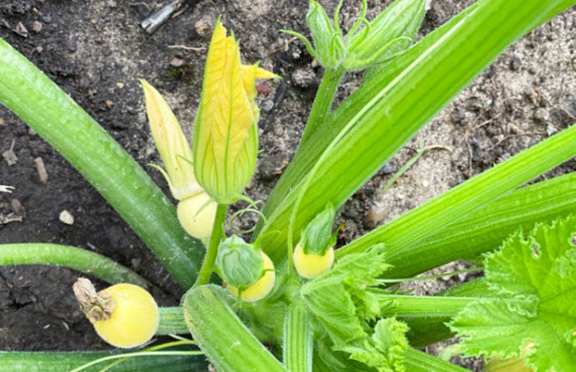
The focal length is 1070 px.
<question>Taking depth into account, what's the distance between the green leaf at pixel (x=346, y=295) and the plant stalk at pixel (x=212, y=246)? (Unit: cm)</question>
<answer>11.5 centimetres</answer>
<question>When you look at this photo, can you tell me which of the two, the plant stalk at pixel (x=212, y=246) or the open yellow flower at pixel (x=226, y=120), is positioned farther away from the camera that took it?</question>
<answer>The plant stalk</answer>
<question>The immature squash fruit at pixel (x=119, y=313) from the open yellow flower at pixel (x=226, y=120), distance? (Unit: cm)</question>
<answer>15.7 centimetres</answer>
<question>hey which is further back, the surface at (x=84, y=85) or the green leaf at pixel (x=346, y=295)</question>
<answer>The surface at (x=84, y=85)</answer>
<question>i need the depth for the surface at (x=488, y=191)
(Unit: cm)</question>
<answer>59.2 centimetres</answer>
